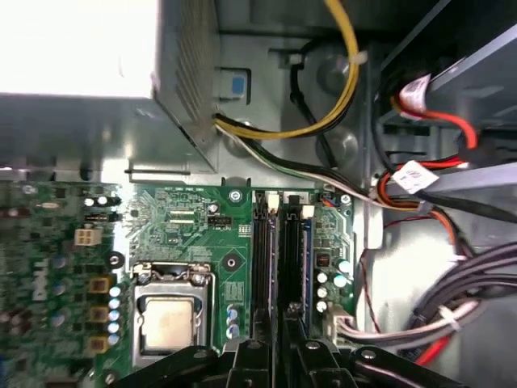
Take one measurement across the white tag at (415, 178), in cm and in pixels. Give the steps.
Physical size ≈ 1.5 cm
Edges: (403, 165), (425, 188)
Apparent size = √((425 − 403)² + (188 − 165)²) = 32 px
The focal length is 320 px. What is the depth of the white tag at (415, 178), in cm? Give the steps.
Depth = focal length × physical size / apparent size = 320 × 1.5 / 32 = 15.0 cm
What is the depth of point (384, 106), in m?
0.209
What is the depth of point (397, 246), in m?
0.228
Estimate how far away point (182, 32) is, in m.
0.094
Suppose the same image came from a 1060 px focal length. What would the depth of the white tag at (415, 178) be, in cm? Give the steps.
Depth = focal length × physical size / apparent size = 1060 × 1.5 / 32 = 49.7 cm
